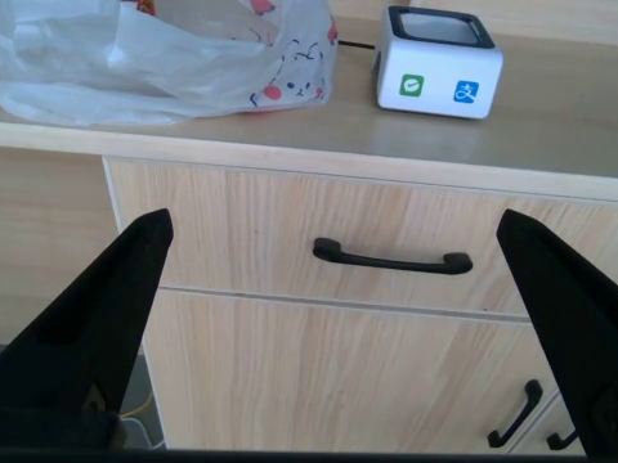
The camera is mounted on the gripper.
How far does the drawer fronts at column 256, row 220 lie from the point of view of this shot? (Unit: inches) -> I'd say 13.2 inches.
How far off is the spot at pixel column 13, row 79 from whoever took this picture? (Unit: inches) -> Close to 11.2 inches.
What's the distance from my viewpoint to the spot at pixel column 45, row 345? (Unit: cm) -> Looks like 7.5 centimetres.
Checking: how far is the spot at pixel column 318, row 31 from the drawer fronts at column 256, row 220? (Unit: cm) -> Estimated: 15.5 centimetres.
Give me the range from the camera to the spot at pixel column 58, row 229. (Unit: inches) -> The depth is 35.5 inches.
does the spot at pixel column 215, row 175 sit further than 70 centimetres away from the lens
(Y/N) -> N.
